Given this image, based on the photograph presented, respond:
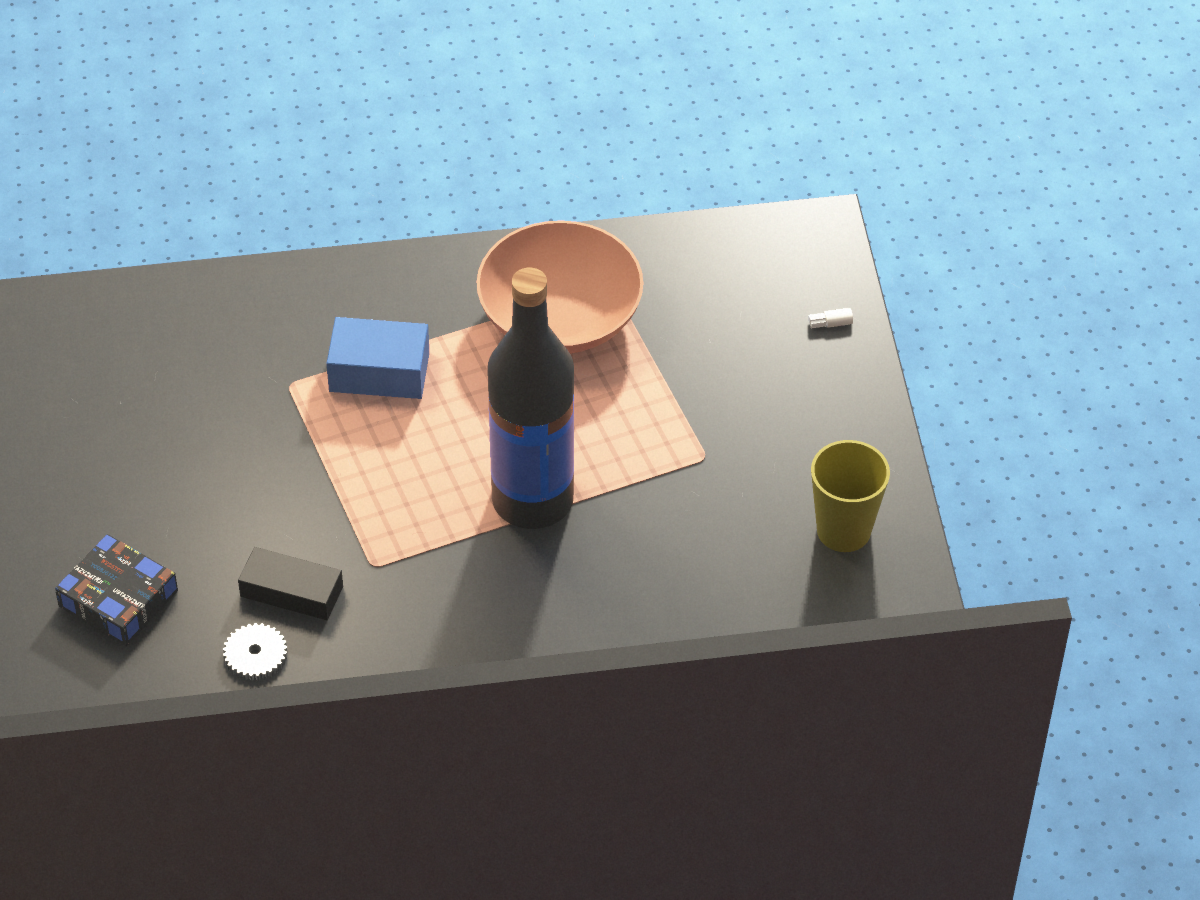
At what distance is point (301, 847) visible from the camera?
264.6cm

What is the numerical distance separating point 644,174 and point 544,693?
164.1cm

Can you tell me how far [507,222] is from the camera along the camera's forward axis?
401.4 centimetres

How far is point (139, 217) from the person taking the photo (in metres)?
4.015

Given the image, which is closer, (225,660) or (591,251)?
(225,660)

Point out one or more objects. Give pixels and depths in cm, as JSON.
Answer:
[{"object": "block", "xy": [378, 357], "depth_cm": 302.5}, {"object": "gear", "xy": [259, 661], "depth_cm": 285.3}]

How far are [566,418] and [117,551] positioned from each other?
16.72 inches

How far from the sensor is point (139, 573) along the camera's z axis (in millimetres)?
2887

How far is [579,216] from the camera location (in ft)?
13.193

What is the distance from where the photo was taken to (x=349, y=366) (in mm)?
3021

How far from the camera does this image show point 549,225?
10.257 ft

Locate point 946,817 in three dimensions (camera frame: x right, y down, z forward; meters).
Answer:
(0.296, 0.314, 2.753)

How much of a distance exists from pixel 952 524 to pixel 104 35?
1.321 m

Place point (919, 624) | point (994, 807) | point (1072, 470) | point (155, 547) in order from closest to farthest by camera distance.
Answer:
point (919, 624), point (994, 807), point (155, 547), point (1072, 470)

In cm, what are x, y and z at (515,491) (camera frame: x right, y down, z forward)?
(-7.6, 3.8, 291.6)

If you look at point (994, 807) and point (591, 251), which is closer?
point (994, 807)

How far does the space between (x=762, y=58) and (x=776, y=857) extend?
1670mm

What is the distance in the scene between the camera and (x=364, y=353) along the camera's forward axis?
302.8 centimetres
